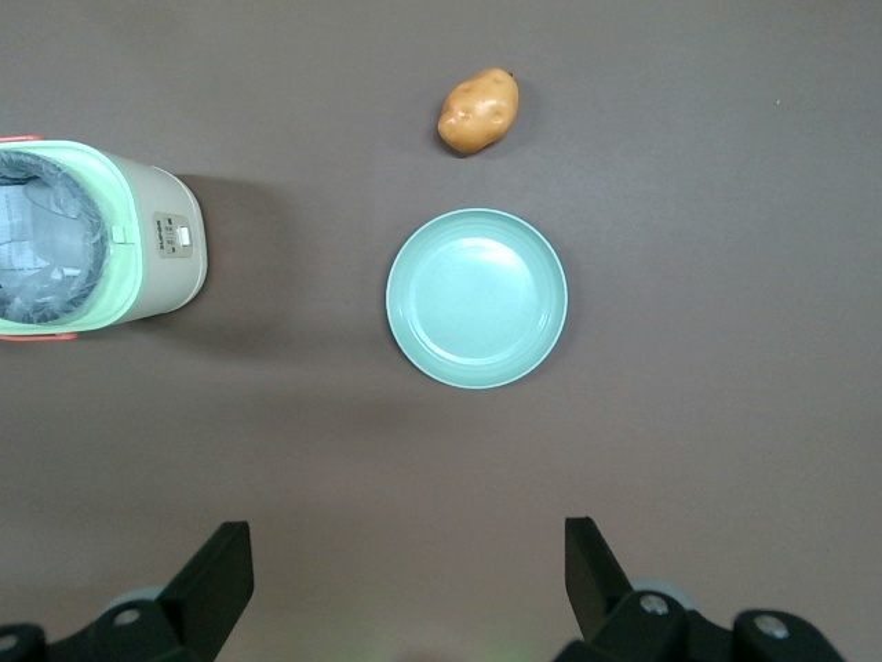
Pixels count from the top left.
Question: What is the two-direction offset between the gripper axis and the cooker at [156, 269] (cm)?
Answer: 25.8 centimeters to the left, then 6.8 centimeters up

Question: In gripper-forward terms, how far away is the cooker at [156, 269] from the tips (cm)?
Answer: About 33.7 centimeters

